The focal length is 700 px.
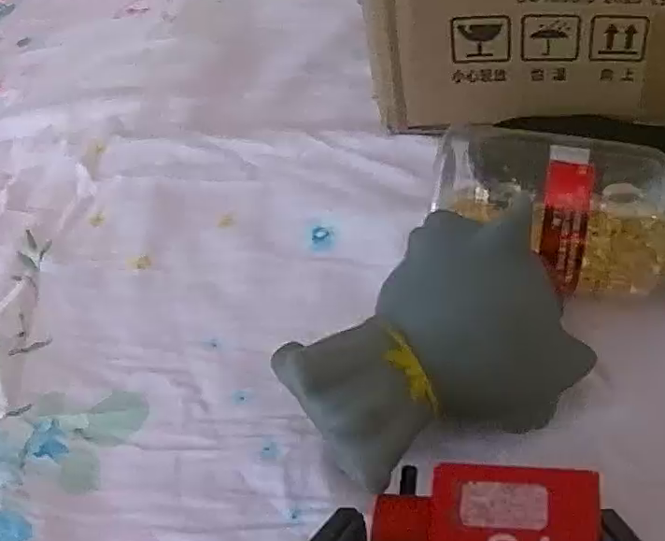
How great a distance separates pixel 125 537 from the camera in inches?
6.93

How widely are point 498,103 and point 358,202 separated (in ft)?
0.207

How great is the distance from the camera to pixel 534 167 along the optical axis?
18.3cm

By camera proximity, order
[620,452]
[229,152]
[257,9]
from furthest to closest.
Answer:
[257,9], [229,152], [620,452]

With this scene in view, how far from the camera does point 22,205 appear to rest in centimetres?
27.5

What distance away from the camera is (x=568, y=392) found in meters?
0.180

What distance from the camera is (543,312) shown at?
158 millimetres

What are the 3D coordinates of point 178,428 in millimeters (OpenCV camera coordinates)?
(-46, 44, 196)

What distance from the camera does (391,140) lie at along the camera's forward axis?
26.2 cm

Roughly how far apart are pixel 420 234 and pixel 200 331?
0.086m

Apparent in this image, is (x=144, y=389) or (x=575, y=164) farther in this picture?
(x=144, y=389)

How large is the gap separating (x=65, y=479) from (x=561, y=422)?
14.4 cm

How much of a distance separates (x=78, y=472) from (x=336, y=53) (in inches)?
8.32

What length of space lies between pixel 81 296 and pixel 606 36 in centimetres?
20.1

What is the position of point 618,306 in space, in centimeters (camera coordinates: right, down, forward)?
(8.5, 1.0, 19.6)

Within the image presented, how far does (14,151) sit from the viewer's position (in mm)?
305

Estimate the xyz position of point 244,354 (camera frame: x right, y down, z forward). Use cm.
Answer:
(-2.7, 2.5, 20.9)

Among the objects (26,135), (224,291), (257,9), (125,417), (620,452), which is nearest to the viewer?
(620,452)

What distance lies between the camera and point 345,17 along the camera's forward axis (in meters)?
0.334

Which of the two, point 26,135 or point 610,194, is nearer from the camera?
point 610,194

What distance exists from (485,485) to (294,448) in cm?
7.3

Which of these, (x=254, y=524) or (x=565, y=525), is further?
(x=254, y=524)

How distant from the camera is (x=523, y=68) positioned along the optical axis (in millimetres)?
233
